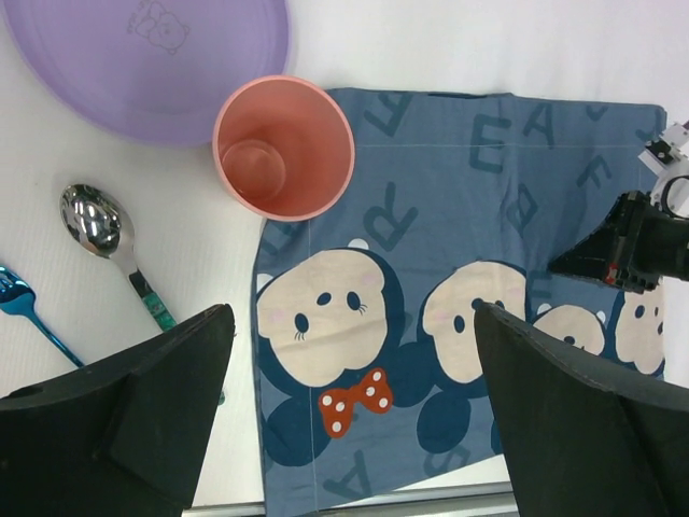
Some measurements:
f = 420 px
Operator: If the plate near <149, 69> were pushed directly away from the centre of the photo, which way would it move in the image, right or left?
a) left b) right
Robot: a
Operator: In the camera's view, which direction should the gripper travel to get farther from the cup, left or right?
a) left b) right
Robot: b
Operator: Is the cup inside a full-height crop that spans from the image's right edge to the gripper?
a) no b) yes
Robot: a
